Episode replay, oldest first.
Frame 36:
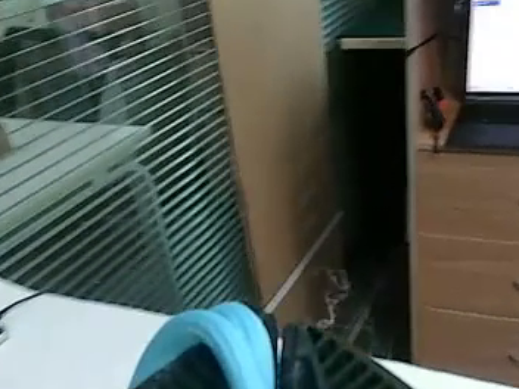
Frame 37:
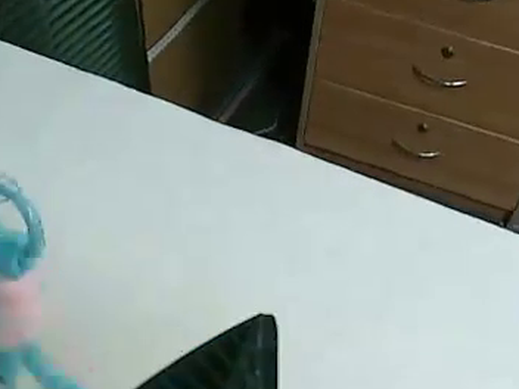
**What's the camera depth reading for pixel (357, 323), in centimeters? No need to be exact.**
44 centimetres

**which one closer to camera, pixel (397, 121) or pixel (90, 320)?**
pixel (90, 320)

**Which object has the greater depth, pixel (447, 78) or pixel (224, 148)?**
pixel (447, 78)

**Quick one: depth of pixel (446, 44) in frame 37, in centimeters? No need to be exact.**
127 centimetres

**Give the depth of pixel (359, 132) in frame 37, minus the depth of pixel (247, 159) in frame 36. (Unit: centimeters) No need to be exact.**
23 centimetres

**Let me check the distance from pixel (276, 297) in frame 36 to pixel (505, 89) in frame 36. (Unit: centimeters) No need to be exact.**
64 centimetres

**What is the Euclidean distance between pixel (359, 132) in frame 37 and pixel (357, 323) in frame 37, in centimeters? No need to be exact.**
108 centimetres

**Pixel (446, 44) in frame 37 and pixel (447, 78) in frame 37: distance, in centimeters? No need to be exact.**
8 centimetres

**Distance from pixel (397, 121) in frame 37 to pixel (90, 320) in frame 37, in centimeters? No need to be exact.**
110 centimetres

